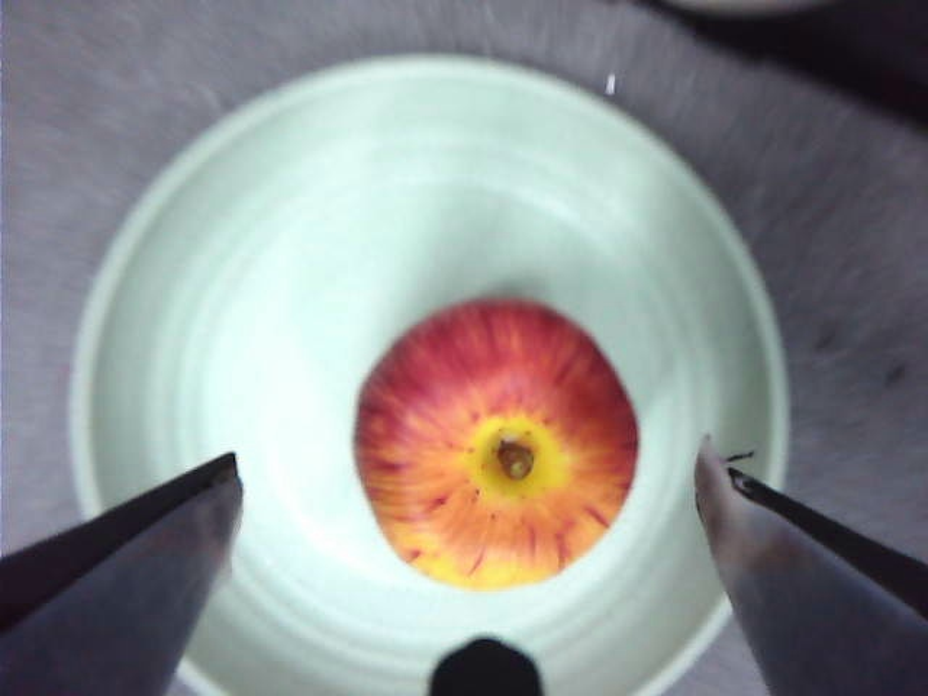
(1) Which horizontal direction in the frame leads the green plate seen at column 290, row 261 to the apple?
Solution: right
(2) In the direction the gripper is pointing, would moving 0.03 m take the fingertips beyond the apple?
Solution: Yes
(3) Using the apple as the anchor, which vertical direction in the image is the green plate seen at column 290, row 261? Answer up or down.
Solution: up
(4) Suppose the gripper extends 0.04 m forward. Do the fingertips end up beyond the point level with the green plate seen at column 290, row 261?
Solution: No
